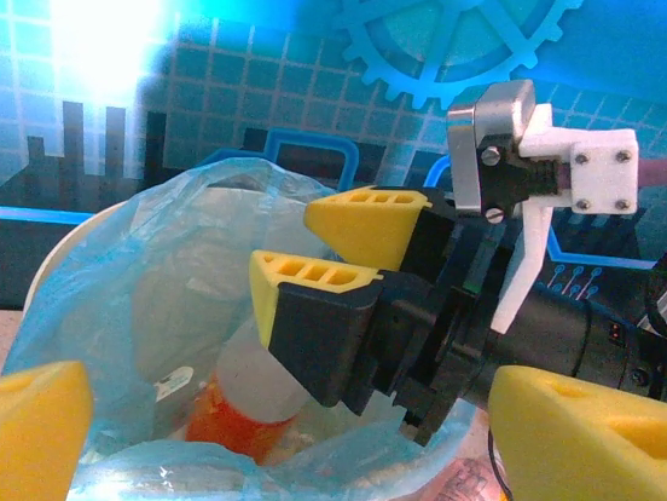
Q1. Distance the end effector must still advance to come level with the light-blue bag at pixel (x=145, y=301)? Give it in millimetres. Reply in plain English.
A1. Something like 239 mm.

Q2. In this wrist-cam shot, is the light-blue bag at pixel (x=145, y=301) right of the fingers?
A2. no

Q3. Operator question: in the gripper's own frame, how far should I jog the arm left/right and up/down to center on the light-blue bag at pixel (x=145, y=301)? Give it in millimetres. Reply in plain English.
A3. The gripper should go 116 mm left and 162 mm down.

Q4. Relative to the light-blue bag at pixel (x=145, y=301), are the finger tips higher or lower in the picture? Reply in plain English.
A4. In the picture, the finger tips appear lower than the light-blue bag at pixel (x=145, y=301).

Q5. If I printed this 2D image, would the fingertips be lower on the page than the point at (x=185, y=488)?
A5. No.

